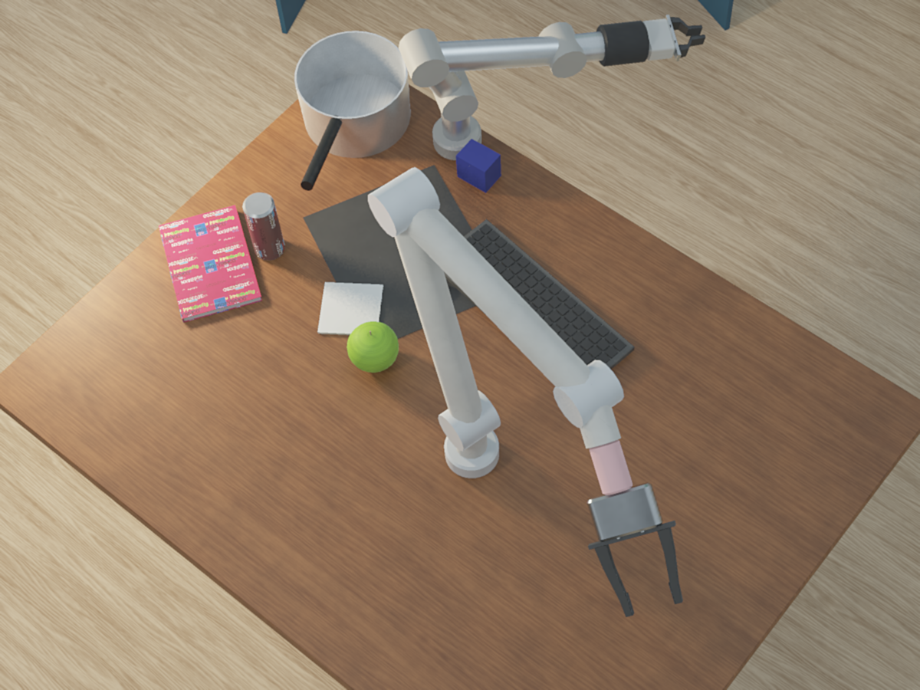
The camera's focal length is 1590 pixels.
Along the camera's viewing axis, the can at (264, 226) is 2.65 metres out.
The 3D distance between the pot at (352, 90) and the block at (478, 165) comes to 0.33 metres.
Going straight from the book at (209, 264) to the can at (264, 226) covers 0.14 metres.
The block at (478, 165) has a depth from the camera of 2.75 metres.
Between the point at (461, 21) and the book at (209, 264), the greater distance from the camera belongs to the point at (461, 21).
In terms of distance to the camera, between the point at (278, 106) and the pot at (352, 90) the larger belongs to the point at (278, 106).
